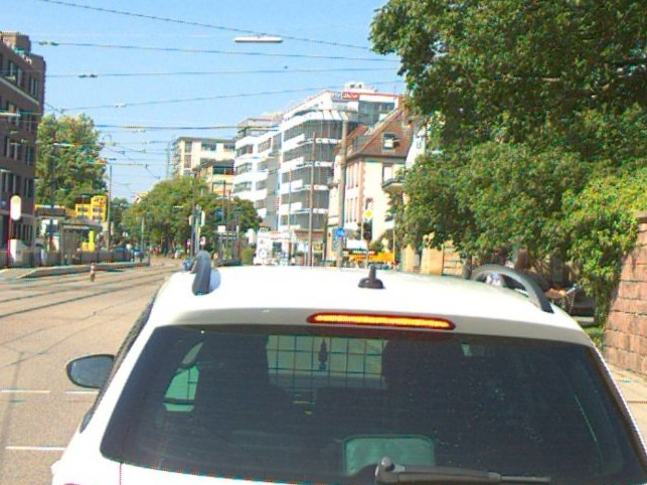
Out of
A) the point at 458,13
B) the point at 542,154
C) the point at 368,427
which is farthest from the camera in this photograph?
the point at 542,154

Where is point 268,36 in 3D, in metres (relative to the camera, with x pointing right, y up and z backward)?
(-1.99, 6.99, -57.97)

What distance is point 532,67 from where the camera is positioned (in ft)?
87.7

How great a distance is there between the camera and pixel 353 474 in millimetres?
3659

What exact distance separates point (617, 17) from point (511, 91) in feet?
12.2

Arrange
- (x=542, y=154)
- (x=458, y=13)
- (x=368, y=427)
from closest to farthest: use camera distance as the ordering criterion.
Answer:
(x=368, y=427) < (x=458, y=13) < (x=542, y=154)

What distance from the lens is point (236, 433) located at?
373 centimetres

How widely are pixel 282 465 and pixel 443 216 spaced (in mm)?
49145

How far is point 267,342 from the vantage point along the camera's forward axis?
3.84 metres

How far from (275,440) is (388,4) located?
24.6m

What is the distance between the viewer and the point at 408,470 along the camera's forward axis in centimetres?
365

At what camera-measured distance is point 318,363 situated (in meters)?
3.90

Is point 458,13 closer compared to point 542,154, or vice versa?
point 458,13

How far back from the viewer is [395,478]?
3.66 m

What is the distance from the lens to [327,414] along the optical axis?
3712 millimetres

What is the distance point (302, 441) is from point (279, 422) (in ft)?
0.42

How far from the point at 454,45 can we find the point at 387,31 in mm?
2434

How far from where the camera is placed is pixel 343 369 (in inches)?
152

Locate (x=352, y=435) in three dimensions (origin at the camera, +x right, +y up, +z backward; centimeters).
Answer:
(7, -43, -379)

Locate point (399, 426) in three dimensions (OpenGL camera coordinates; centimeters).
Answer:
(18, -41, -379)

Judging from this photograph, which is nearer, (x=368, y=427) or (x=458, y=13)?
(x=368, y=427)

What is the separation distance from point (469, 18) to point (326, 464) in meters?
22.5
